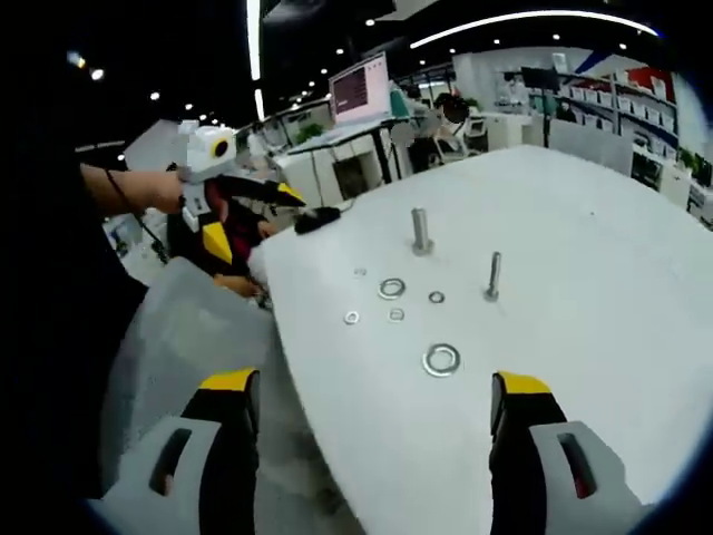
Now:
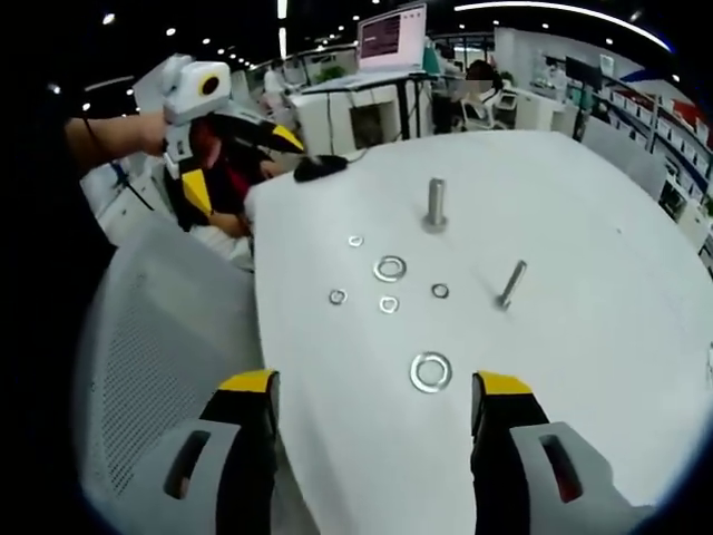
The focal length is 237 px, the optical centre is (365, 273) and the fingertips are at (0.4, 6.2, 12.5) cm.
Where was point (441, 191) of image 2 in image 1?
[423, 218]
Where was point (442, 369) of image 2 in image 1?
[451, 356]
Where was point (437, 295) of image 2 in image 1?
[434, 301]
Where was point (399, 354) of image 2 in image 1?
[411, 351]
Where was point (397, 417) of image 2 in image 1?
[416, 402]
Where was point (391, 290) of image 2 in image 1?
[395, 304]
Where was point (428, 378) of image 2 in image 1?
[439, 366]
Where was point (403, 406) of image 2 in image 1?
[418, 392]
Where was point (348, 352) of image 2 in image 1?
[366, 358]
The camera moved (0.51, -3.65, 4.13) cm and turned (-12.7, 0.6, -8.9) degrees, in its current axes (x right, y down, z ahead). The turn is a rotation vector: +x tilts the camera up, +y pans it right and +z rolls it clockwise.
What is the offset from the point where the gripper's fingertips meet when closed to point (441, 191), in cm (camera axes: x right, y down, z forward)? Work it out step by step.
In image 1: (423, 218)
Lens distortion: too large to triangulate
Estimated depth ≈ 24.4 cm
Right of the camera ≈ 8.6 cm
Down from the camera ≈ -9.2 cm
Offset = (right, down, depth) - fingertips = (8.6, -9.2, 24.4) - (0.4, 6.2, 12.5) = (8.2, -15.4, 11.9) cm
Is that point where the fingertips would close? no
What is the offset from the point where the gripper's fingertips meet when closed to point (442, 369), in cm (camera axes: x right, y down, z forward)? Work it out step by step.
In image 1: (451, 356)
Lens distortion: small
Without the rotation = (451, 356) rotated by (12.7, -0.6, 8.9) degrees = (434, 312)
Disparity in y = 312 - 369 = -57 px
Pixels from centre = 312 - 273 = 39 px
Depth = (focal length * move down - pixels from centre * move ahead) / disparity = (237 * (-3.65) - 39 * 4.13) / (-57) = (-865.05 - 161.07) / (-57) = -1026.12 / (-57) = 18.0 cm
Right of the camera ≈ 6.6 cm
Down from the camera ≈ 8.2 cm
Offset = (right, down, depth) - fingertips = (6.6, 8.2, 18.0) - (0.4, 6.2, 12.5) = (6.2, 2.0, 5.5) cm
Is that point where the fingertips would close? no
